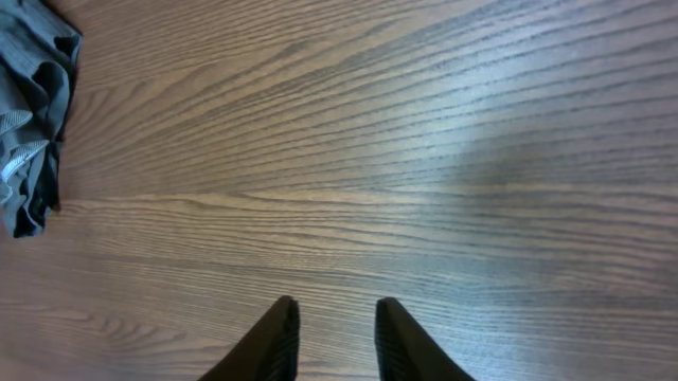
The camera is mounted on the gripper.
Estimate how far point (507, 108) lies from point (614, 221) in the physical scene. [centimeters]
9.5 cm
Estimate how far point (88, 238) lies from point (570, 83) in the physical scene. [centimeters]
53.3 cm
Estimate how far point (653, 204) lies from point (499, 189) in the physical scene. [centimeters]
8.3 cm
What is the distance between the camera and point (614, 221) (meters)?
0.210 m
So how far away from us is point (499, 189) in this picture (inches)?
9.2 in
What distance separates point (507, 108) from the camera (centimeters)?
22.3 cm
